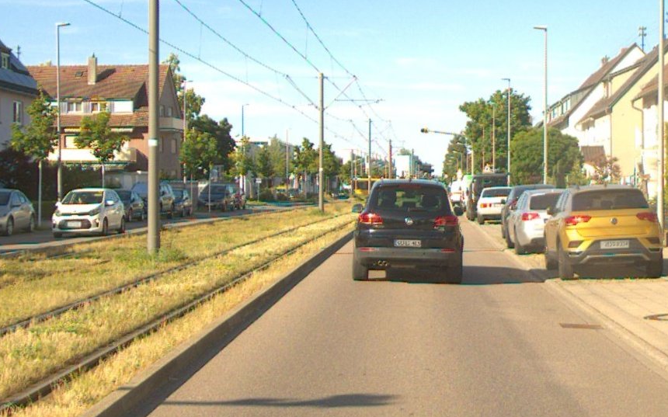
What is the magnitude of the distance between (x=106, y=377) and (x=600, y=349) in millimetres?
4980

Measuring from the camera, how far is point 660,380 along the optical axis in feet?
33.7

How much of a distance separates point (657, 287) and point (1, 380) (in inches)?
458

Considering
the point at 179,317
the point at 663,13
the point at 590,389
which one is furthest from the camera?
the point at 663,13

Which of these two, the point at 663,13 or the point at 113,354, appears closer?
the point at 113,354

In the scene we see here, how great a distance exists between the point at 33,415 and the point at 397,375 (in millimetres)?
3423

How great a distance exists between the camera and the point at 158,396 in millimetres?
9200

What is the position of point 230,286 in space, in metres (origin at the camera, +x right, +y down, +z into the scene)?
(-1.55, 1.12, 19.02)

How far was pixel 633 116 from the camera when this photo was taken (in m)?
77.9

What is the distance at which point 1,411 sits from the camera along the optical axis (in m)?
8.41

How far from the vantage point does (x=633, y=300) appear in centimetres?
1702

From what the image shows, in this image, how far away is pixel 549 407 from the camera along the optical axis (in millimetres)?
8974

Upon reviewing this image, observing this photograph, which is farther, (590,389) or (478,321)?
(478,321)

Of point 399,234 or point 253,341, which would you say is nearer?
point 253,341

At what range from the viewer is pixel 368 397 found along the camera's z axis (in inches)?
362

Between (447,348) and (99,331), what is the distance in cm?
354

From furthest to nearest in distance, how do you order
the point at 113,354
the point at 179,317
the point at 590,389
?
the point at 179,317 → the point at 113,354 → the point at 590,389

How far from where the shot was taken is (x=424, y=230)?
19845 millimetres

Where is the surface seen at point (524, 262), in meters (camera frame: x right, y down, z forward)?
(4.03, 1.09, 26.36)

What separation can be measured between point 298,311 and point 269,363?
4633 mm

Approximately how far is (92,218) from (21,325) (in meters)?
27.1

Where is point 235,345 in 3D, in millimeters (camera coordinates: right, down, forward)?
(-941, 1258, 12206)

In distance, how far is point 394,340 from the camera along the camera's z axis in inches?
503
